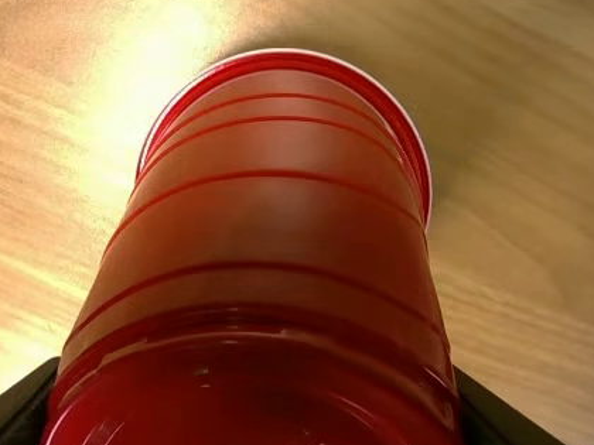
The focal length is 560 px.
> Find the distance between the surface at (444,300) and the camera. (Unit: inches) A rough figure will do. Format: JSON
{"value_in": 8}
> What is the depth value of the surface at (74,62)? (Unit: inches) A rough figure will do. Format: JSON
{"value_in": 7}
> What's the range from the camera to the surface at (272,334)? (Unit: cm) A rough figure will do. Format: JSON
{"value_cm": 6}
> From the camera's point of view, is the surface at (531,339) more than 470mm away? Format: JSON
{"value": false}
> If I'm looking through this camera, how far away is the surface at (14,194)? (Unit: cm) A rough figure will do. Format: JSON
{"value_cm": 20}
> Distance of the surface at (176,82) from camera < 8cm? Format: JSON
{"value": false}
